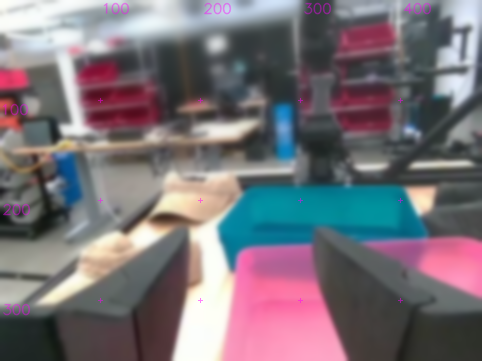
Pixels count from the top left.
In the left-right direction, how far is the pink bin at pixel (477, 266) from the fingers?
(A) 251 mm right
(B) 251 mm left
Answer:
(A)
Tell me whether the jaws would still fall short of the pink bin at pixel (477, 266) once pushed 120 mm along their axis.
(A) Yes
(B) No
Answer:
(A)
